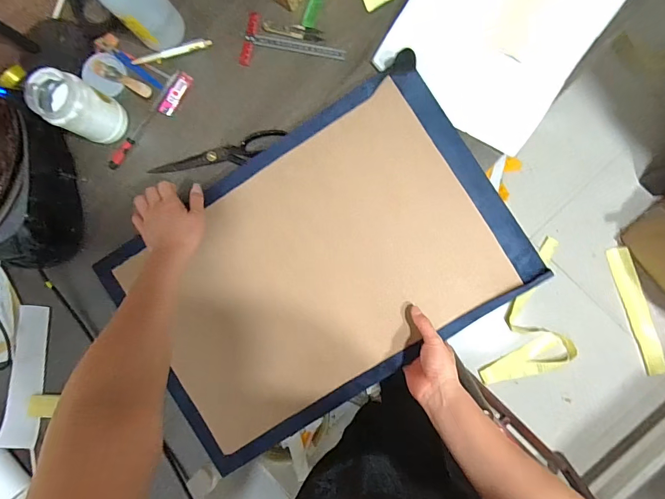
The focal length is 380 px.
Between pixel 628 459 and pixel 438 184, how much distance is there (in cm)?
121.7

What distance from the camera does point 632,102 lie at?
126.1 cm

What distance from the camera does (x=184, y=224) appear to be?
53.4cm

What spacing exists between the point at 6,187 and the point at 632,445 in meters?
1.709

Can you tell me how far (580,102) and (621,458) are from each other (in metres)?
1.121

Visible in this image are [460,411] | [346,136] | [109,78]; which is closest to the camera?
[460,411]

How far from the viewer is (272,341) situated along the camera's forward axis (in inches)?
24.50

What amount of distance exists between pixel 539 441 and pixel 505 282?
2.882 ft

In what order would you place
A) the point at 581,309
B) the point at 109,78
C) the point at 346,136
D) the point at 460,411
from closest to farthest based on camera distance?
the point at 460,411
the point at 346,136
the point at 109,78
the point at 581,309

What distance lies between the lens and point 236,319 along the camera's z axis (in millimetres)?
623

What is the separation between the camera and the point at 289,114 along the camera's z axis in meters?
0.629

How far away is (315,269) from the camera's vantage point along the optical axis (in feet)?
2.002

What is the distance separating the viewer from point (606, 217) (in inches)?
48.41

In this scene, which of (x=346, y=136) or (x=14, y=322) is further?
(x=14, y=322)

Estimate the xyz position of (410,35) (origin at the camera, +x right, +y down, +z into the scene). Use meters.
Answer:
(0.120, -0.328, 0.589)

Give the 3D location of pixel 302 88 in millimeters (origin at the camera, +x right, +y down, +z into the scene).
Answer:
(-48, -262, 623)

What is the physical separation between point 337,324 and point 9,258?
21.17 inches

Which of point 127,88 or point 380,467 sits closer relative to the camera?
point 380,467

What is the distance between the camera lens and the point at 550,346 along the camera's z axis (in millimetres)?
1246

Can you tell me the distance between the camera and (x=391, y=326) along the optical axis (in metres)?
0.593

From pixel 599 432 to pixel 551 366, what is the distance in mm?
247

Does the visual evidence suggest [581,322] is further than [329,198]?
Yes

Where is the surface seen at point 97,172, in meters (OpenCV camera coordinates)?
(-0.401, -0.131, 0.655)
